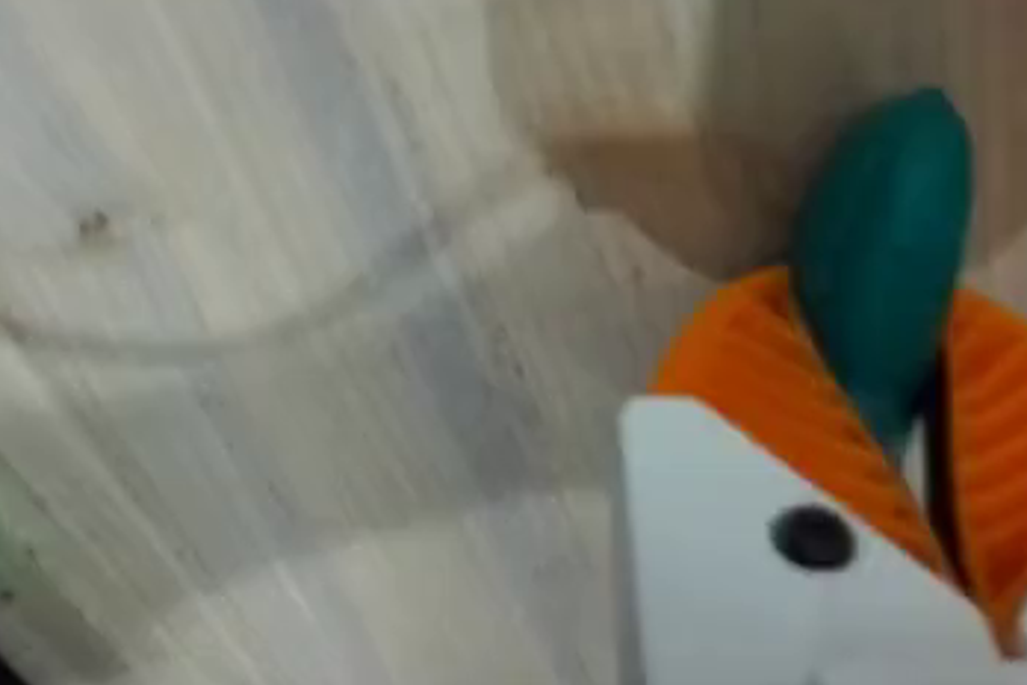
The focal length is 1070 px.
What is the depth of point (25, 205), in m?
0.188
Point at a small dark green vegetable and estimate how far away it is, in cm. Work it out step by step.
Location: (889, 255)
Edges: (790, 245), (957, 283)
Size in the image = sqrt((957 - 790)**2 + (283 - 245)**2) = 171 px
Actual size ~ 2.9 cm
Depth = focal length * actual size / size in the image = 1070 * 2.9 / 171 = 18.1 cm
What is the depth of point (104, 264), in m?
0.196
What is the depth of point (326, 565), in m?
0.246
